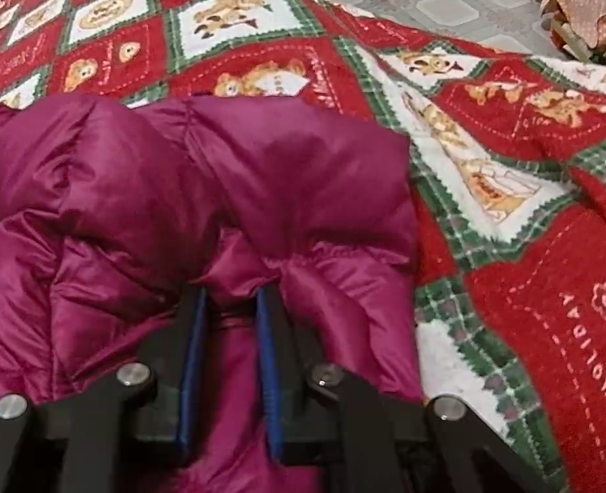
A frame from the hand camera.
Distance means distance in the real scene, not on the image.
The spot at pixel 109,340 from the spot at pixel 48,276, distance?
about 2.4 cm
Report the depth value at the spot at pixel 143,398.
about 7.0 cm
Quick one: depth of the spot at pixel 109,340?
about 9.2 cm
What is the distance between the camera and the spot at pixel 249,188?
about 11.1 cm
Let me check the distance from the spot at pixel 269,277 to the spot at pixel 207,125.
about 4.9 cm
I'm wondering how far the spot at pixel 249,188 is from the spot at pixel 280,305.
about 3.4 cm
